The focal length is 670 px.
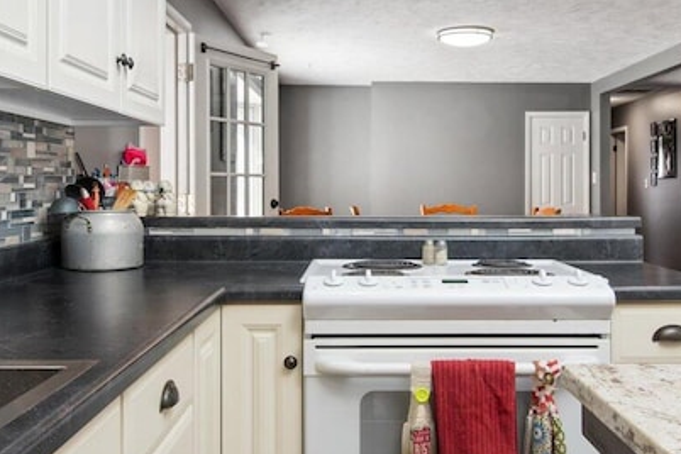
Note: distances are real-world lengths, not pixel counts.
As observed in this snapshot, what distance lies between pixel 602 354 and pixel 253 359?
90cm

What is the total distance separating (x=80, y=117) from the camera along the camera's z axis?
1992mm

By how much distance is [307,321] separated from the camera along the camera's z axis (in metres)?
1.71

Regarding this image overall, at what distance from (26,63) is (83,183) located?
99 centimetres

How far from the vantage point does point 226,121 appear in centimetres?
403

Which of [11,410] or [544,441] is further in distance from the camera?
[544,441]

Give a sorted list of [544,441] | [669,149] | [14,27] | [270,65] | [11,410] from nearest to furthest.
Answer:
1. [11,410]
2. [14,27]
3. [544,441]
4. [270,65]
5. [669,149]

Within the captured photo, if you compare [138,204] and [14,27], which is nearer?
[14,27]

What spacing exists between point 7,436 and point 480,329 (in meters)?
1.25

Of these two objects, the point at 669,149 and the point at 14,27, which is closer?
the point at 14,27

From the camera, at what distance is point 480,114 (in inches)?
304

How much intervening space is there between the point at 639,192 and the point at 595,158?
5.72ft

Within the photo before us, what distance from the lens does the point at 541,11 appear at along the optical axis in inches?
183

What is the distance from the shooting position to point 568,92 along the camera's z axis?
7.70 meters

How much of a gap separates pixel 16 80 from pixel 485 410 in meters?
1.27

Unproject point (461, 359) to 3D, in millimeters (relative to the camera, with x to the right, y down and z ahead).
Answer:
(307, 337, 1701)

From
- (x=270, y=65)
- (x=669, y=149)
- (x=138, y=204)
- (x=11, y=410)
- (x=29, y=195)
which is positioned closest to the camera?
(x=11, y=410)

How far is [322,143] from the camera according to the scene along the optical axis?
26.3 feet

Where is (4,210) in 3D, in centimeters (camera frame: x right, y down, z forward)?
(-93, -4, 183)

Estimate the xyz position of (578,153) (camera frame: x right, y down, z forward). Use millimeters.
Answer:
(2738, -849, 7667)

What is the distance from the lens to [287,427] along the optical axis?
175 centimetres

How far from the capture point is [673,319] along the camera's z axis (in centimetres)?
179

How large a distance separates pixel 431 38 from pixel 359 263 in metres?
3.77
